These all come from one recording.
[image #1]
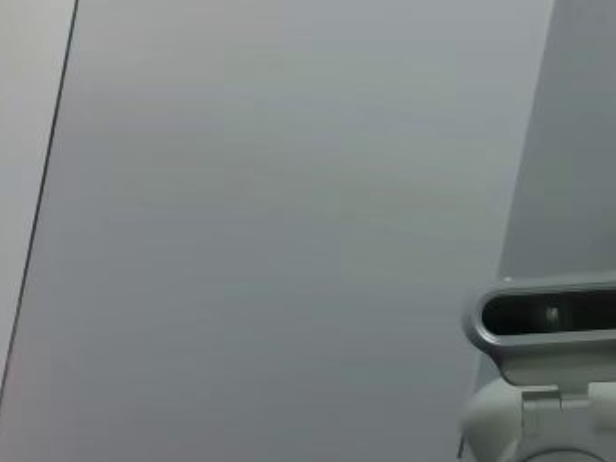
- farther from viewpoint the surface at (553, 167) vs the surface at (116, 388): surface at (553, 167)
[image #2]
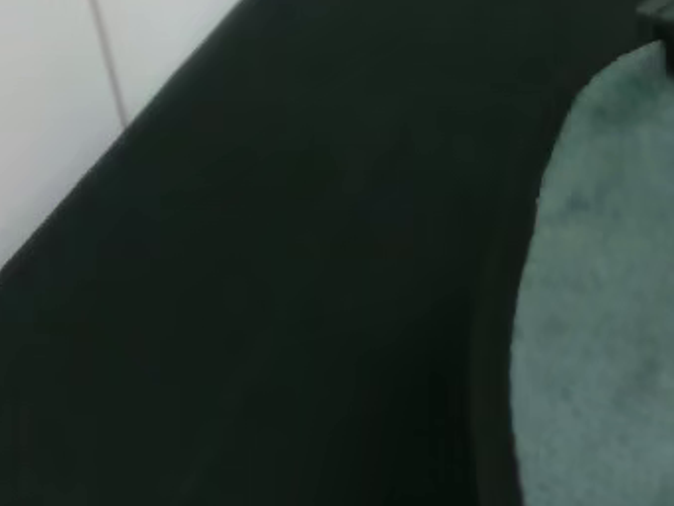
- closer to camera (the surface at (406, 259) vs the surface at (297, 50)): surface at (406, 259)
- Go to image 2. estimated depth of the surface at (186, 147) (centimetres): 56.0
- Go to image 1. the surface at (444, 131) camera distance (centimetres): 87.3
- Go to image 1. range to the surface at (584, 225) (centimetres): 134.3
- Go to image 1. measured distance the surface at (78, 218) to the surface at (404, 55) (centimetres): 29.5
